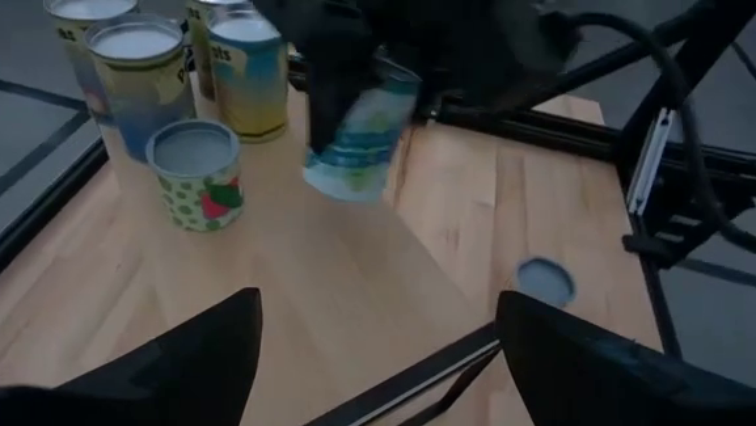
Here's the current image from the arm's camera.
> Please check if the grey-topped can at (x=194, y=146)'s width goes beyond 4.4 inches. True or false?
False
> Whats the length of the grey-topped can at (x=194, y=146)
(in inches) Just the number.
3.3
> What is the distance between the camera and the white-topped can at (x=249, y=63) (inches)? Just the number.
13.2
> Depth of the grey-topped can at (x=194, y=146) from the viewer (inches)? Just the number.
12.1
